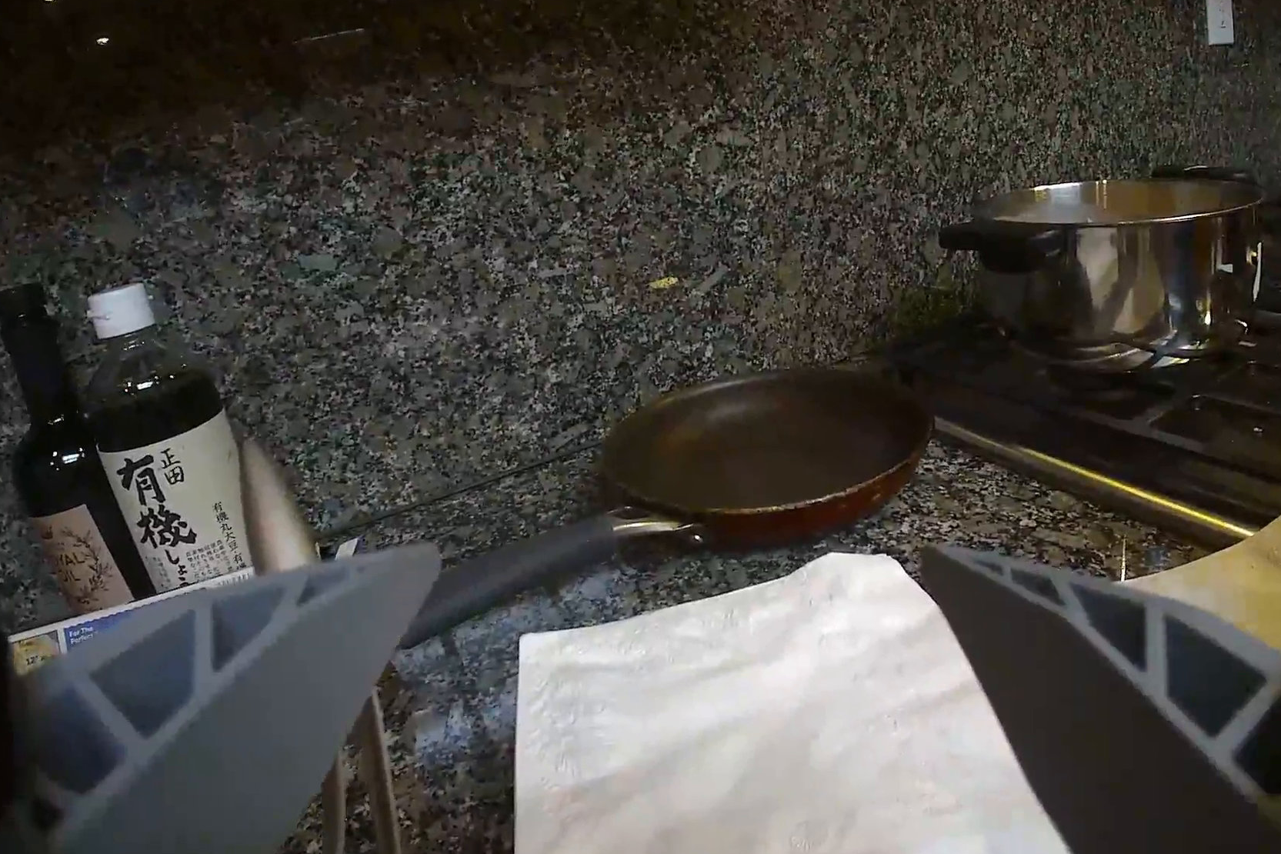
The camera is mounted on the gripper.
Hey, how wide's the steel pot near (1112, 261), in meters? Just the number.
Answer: 0.191
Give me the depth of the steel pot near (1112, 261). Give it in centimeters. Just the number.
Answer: 46.6
